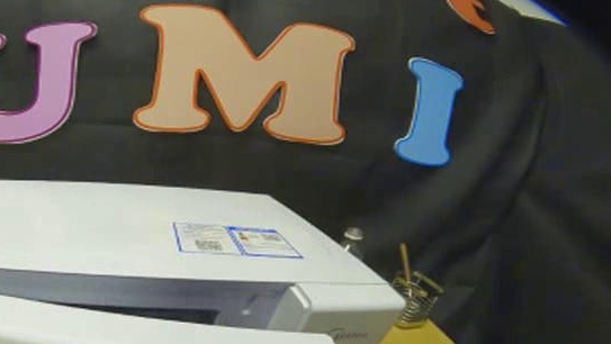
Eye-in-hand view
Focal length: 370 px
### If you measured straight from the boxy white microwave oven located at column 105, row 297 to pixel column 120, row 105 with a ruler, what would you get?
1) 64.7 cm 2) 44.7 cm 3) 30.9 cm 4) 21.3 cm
2

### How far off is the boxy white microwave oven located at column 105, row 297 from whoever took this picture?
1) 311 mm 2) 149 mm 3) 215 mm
2

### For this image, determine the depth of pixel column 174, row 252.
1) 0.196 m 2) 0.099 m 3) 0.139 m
1

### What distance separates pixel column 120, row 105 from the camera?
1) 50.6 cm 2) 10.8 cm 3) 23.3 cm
1

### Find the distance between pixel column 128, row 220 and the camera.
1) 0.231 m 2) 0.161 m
1

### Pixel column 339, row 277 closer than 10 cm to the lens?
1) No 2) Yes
1

